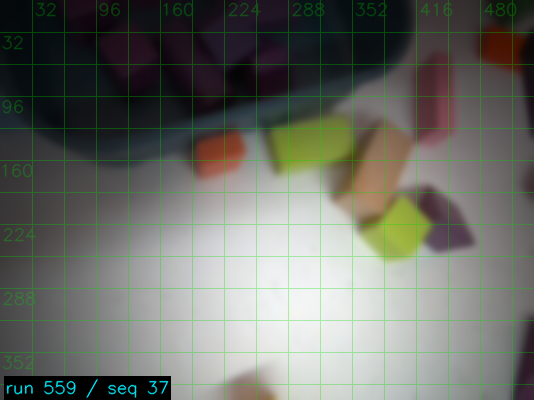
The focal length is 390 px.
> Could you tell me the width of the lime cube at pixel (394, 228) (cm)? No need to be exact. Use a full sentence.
The lime cube at pixel (394, 228) is approximately 4 cm in width.
